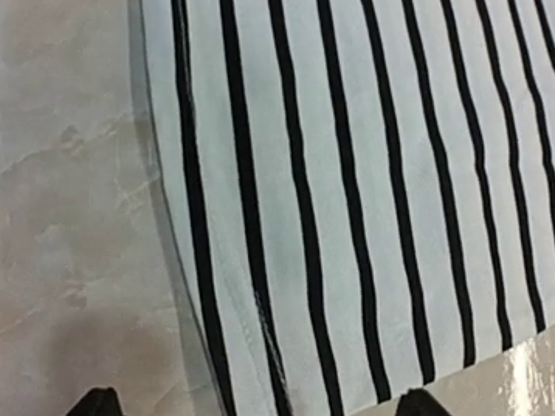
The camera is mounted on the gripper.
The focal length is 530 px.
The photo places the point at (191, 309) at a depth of 16.7 cm.
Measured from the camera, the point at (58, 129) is 16.2 cm away.
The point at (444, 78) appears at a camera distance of 19.6 cm.
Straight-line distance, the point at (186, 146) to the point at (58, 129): 4.4 cm.
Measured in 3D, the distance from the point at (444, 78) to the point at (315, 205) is 7.4 cm.
